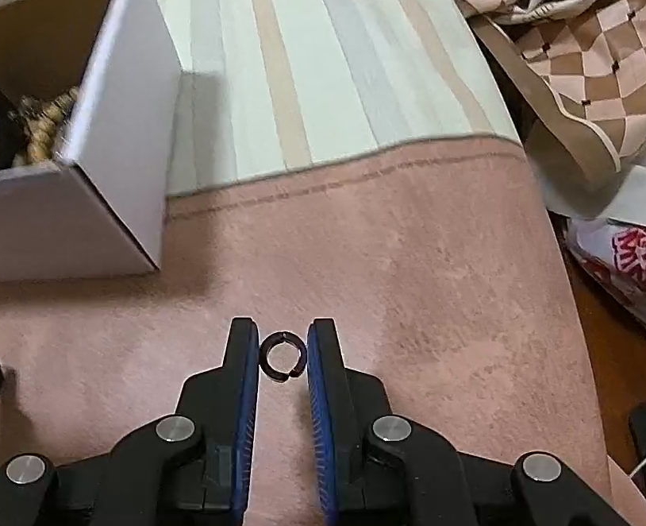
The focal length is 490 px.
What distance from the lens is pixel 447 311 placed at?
16.6 cm

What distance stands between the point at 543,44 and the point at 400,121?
52.7cm

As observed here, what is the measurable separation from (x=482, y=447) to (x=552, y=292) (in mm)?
63

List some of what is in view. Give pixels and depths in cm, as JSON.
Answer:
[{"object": "pink blanket", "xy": [405, 273], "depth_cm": 17.3}]

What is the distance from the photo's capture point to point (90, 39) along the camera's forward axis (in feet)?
0.661

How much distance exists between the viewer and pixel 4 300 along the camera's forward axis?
178mm

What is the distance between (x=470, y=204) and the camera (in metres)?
0.183

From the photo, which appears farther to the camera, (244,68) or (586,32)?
(586,32)

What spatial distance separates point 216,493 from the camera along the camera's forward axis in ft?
0.221

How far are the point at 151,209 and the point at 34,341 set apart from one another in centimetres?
7.3

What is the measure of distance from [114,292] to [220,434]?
119 mm

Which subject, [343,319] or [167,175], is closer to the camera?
[343,319]

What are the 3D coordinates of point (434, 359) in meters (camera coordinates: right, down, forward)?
(0.037, 0.033, 0.159)

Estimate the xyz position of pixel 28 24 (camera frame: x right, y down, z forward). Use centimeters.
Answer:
(-14.3, -11.4, 18.5)

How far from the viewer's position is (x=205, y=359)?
0.164 meters

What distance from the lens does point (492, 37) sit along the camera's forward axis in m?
0.518

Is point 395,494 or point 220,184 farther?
point 220,184

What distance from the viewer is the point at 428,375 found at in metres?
0.156
